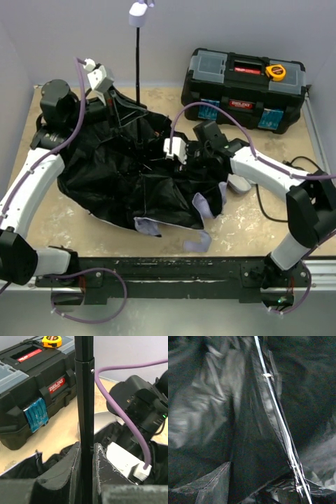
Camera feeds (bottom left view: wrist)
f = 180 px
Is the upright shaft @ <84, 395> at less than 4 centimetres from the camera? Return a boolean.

False

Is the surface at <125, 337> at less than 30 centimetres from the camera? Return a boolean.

False

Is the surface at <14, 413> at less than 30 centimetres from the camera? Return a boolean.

False

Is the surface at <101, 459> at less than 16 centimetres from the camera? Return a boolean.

True

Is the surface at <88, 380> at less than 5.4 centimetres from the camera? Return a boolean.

False

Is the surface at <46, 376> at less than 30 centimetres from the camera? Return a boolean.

False

